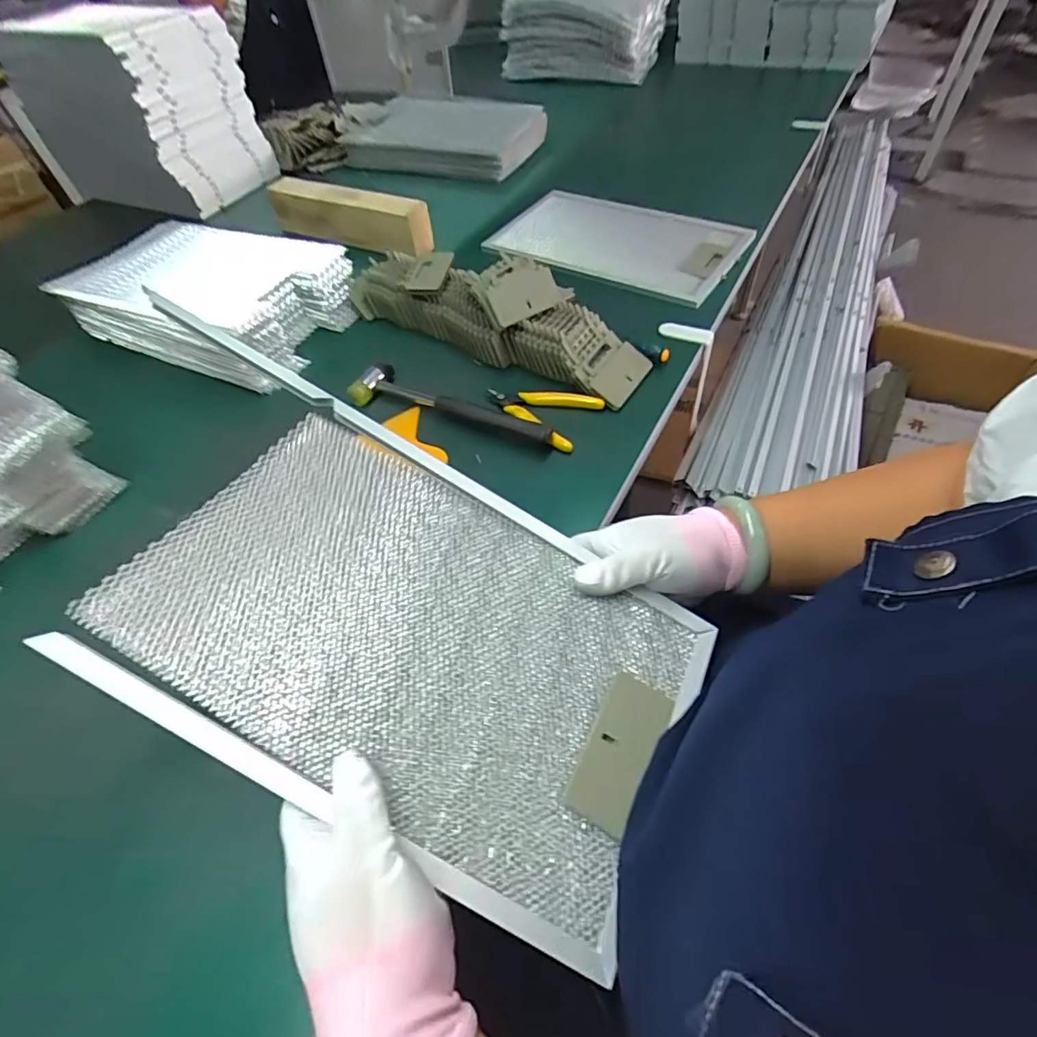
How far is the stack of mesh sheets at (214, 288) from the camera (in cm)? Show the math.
Edges: (45, 282), (349, 326)
True size across the line of sight ≈ 40.5 cm
Size in pixels = √((349 - 45)² + (326 - 282)²) = 307 px
Focal length ≈ 540 px
Depth = focal length · true size / size in pixels = 540 · 40.5 / 307 = 71.2 cm
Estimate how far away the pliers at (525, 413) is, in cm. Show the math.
Edges: (487, 390), (573, 451)
True size across the line of sight ≈ 11.1 cm
Size in pixels = √((573 - 487)² + (451 - 390)²) = 105 px
Depth = focal length · true size / size in pixels = 540 · 11.1 / 105 = 57.1 cm
